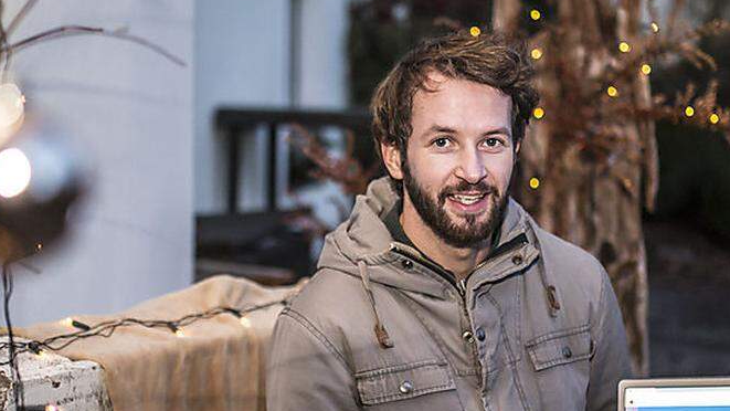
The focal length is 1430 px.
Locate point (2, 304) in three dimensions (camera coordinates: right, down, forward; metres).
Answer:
(-0.84, 0.23, 3.26)

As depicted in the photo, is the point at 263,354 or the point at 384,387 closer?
the point at 384,387

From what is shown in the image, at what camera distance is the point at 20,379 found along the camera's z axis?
251 centimetres

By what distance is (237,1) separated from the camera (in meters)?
9.82

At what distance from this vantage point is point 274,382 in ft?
8.29

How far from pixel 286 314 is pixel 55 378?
0.44 m

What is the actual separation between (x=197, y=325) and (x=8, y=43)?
0.75 metres

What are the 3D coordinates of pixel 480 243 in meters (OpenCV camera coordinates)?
(0.22, 0.07, 2.70)

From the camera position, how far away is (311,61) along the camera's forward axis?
37.5ft

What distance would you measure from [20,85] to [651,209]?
196 centimetres

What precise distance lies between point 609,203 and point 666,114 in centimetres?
40

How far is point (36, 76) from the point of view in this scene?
3.37m

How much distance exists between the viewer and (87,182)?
3619 mm

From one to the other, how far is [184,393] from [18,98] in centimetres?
68

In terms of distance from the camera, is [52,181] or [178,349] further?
[52,181]

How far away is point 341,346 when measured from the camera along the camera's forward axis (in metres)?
2.58

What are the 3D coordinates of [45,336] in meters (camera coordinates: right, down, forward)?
(-0.64, 0.26, 2.84)

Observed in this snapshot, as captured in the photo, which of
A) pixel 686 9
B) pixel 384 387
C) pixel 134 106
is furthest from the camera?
pixel 686 9

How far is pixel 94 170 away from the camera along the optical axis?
143 inches

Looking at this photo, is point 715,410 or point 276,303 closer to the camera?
point 715,410

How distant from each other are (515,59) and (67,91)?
1.30 metres

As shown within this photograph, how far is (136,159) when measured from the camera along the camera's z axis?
3.78m

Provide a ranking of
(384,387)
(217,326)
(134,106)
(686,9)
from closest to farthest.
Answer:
(384,387) → (217,326) → (134,106) → (686,9)
